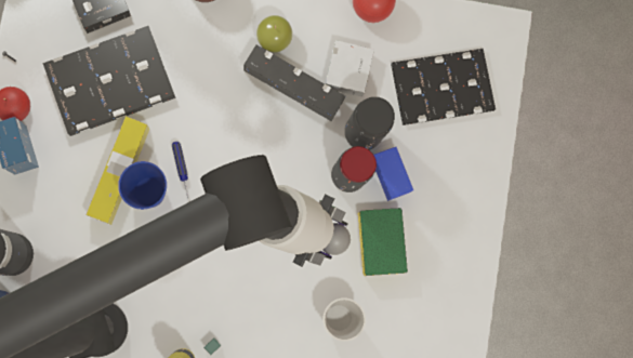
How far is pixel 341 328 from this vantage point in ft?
4.22

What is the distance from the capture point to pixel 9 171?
1.24 meters

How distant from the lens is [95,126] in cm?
129.4

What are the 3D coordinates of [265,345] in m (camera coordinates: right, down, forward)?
(-0.088, 0.289, 1.273)

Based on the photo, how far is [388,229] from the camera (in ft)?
4.24

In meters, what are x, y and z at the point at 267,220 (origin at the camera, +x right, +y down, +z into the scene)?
(-0.048, 0.040, 0.720)

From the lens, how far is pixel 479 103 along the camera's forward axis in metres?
1.36

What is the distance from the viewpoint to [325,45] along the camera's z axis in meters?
1.36

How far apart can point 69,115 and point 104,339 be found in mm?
413

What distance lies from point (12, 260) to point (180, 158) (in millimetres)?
330

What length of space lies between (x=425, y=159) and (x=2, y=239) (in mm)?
733

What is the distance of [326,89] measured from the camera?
1313mm

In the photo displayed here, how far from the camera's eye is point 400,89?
1354 mm

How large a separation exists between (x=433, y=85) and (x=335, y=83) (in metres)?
0.18
